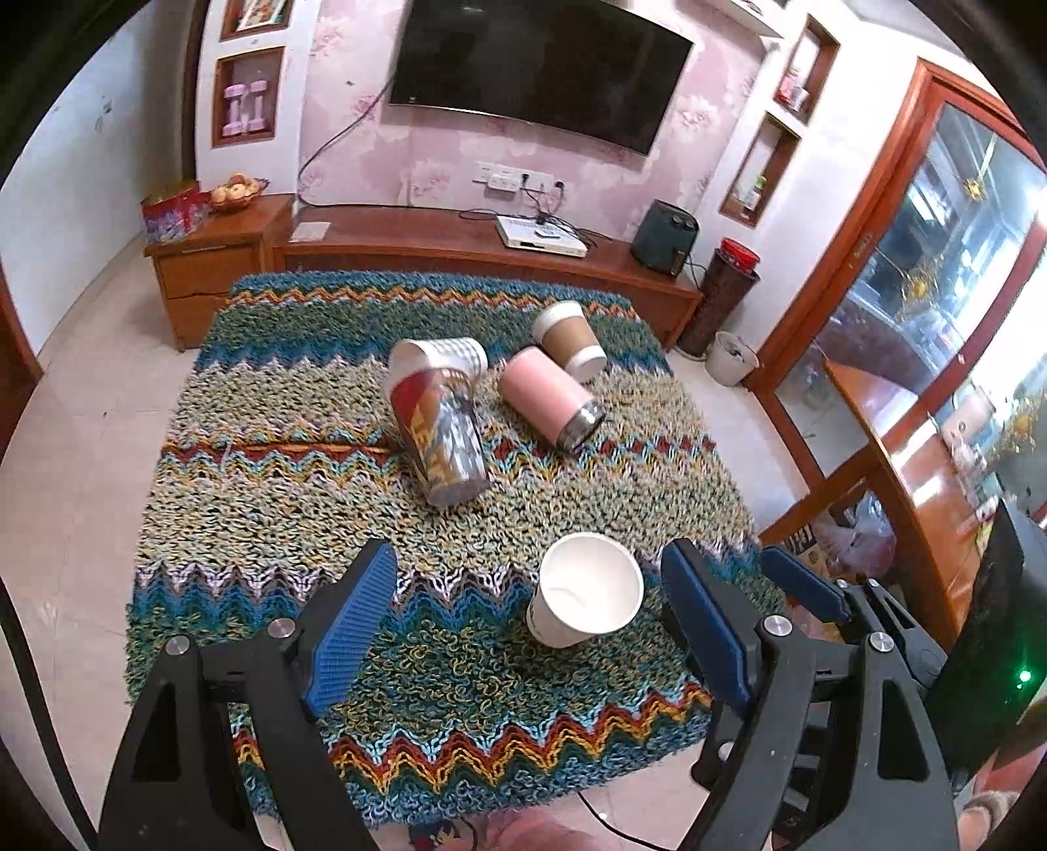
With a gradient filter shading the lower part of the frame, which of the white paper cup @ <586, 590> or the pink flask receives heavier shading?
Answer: the white paper cup
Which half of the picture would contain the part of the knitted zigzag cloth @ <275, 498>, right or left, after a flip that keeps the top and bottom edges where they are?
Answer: right
